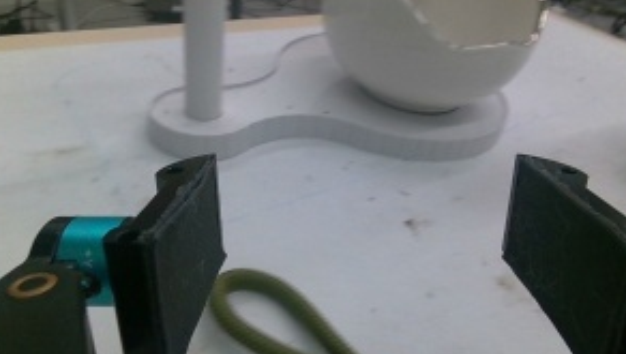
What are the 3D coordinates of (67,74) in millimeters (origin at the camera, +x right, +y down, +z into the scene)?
(-156, -65, 299)

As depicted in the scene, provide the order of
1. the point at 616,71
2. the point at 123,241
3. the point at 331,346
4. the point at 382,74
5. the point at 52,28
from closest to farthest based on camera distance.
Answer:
the point at 123,241
the point at 331,346
the point at 382,74
the point at 616,71
the point at 52,28

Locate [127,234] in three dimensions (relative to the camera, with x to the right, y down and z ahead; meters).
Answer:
(-0.029, 0.009, 0.074)

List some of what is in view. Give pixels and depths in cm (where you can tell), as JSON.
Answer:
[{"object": "post", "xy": [202, 22], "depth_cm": 22.9}, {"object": "keyring strap", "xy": [299, 337]}, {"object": "bowl", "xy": [427, 22]}, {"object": "stand", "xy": [320, 127], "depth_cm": 28.0}]

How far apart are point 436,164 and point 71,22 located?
174.2 centimetres

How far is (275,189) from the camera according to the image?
23.8 centimetres

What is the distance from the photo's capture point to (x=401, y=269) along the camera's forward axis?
0.21 metres

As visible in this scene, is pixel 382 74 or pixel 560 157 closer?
pixel 382 74

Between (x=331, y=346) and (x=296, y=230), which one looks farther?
(x=296, y=230)

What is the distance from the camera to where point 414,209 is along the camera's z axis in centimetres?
24.2

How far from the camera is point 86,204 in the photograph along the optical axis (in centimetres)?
20.9

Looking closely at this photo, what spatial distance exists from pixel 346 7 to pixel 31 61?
0.21 m

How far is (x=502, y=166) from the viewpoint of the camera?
293 millimetres

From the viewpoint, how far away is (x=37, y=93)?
27.7 cm

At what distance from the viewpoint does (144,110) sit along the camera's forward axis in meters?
0.28

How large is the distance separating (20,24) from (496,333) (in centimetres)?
200.7

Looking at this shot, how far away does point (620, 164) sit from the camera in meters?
0.32
